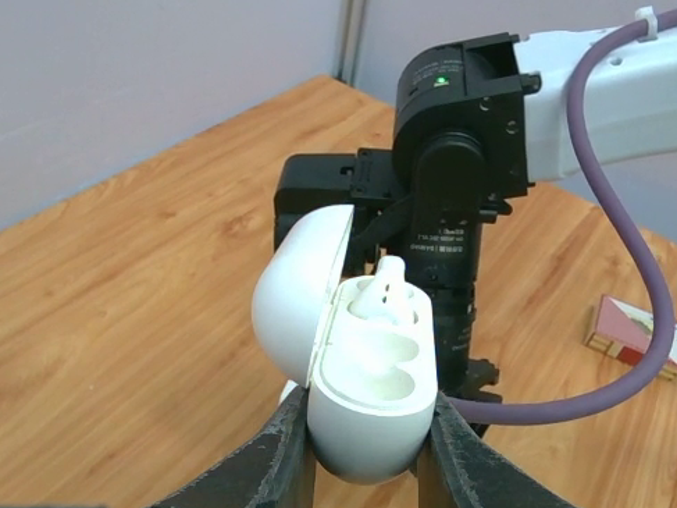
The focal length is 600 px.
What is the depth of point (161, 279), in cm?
56.4
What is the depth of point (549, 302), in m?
0.640
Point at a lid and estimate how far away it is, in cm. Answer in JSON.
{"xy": [296, 287], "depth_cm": 10.7}
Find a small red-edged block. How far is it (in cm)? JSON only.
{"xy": [620, 322], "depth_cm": 60.7}
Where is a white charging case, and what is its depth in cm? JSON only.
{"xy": [357, 356], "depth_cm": 12.0}
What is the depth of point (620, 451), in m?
0.523
